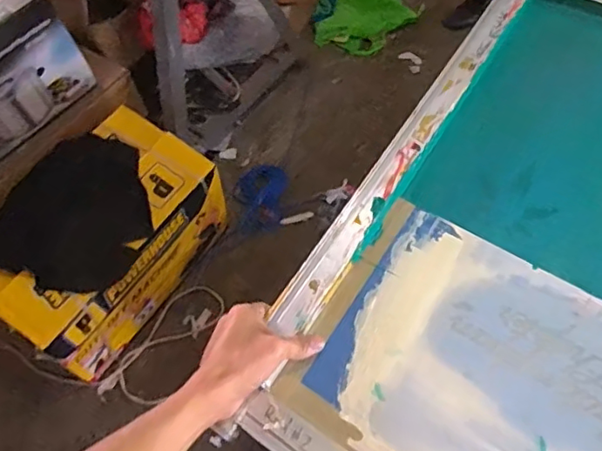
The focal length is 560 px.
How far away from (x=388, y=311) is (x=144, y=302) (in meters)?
1.05

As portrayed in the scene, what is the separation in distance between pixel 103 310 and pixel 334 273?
2.803ft

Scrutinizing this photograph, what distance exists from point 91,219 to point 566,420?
1.12m

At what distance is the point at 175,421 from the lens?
1.687ft

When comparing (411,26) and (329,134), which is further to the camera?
(411,26)

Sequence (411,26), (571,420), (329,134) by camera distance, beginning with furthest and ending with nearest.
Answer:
1. (411,26)
2. (329,134)
3. (571,420)

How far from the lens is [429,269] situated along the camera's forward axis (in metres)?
0.64

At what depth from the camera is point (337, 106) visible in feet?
6.46

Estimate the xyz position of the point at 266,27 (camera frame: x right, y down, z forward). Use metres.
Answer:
(-0.126, -0.735, 2.017)

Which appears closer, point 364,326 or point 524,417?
point 524,417

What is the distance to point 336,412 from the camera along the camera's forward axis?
0.59 metres

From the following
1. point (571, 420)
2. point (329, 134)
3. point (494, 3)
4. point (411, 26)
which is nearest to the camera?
point (571, 420)

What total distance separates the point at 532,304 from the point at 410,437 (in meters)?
0.18

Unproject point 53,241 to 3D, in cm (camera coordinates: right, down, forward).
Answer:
(-55.3, 2.6, 134.8)

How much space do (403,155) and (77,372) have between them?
1.11 metres

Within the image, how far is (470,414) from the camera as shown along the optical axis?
0.57 metres

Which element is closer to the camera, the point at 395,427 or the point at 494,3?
the point at 395,427

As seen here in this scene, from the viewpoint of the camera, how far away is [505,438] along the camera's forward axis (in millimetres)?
556

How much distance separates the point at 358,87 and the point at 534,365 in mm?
1584

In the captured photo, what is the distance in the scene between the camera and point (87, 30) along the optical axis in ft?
6.21

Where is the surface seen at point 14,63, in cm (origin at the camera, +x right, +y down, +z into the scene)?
(-73.7, -42.7, 148.0)

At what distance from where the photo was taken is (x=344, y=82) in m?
2.05

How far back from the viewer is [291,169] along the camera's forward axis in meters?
1.88
